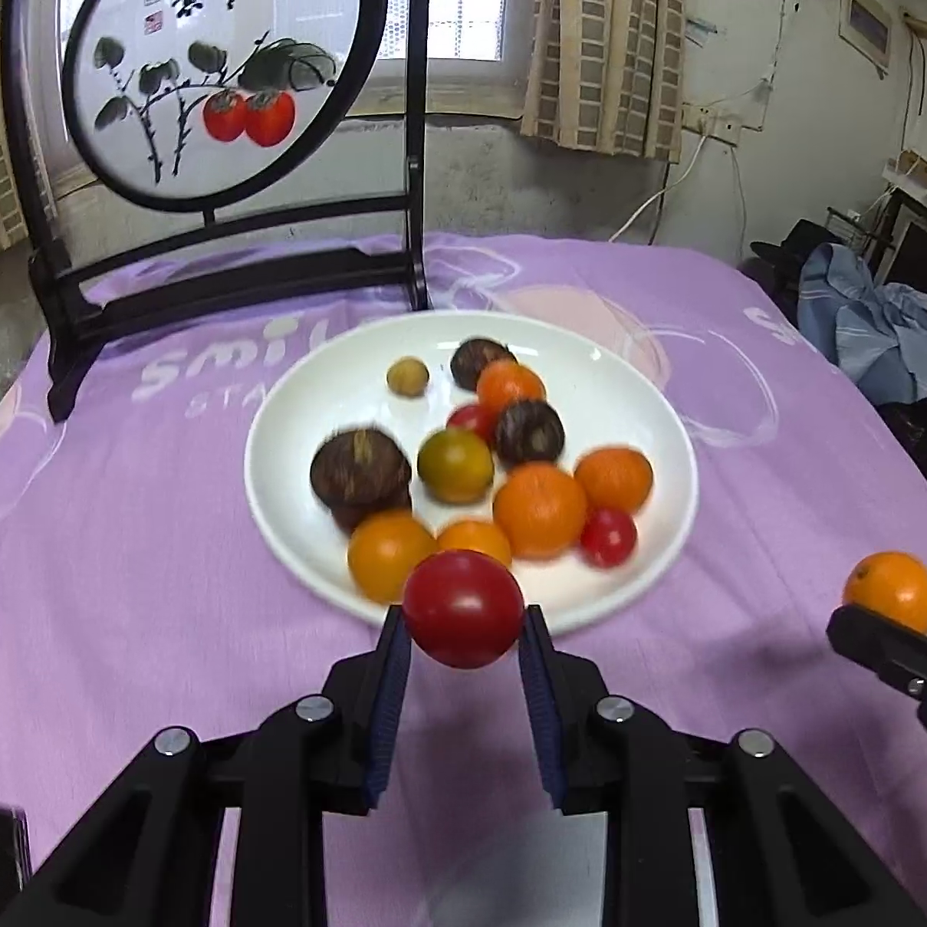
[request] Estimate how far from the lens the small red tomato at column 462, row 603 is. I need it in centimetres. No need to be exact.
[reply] 10 cm
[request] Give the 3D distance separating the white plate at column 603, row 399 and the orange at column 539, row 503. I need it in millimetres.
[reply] 136 mm
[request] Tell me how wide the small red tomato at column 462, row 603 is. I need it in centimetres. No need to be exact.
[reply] 3 cm
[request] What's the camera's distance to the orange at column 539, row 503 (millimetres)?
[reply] 212 mm
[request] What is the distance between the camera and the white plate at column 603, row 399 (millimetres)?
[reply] 310 mm
